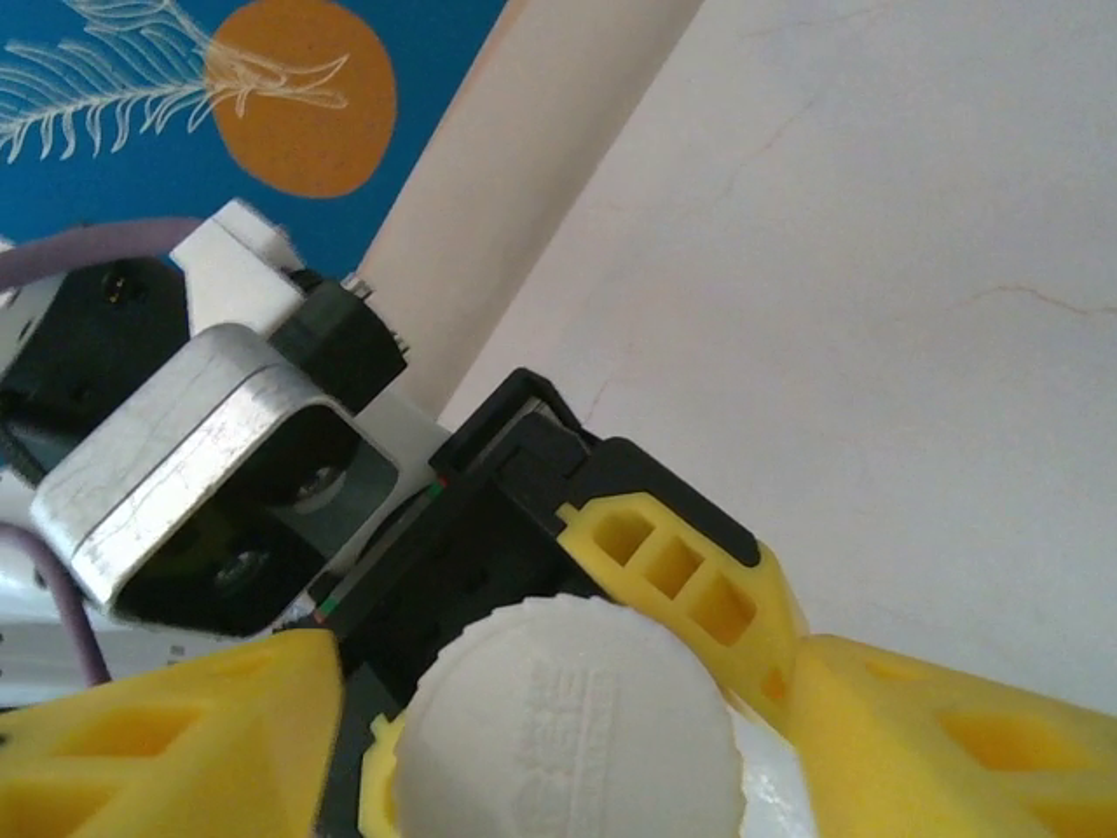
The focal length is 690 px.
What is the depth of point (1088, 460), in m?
0.28
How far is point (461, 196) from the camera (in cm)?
68.4
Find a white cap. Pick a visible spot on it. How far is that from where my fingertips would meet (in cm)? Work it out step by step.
Where the fingertips would meet: at (564, 664), depth ≈ 9.4 cm
White cap: at (568, 720), depth ≈ 7.8 cm
Ahead = object depth − fingertip depth = 7.8 − 9.4 = -1.6 cm
Right of the fingertips ≈ 0.0 cm
Down from the fingertips ≈ 0.1 cm
Distance = √(ahead² + right² + down²) = √((-1.6)² + 0.0² + 0.1²) = 1.6 cm
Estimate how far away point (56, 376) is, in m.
0.16
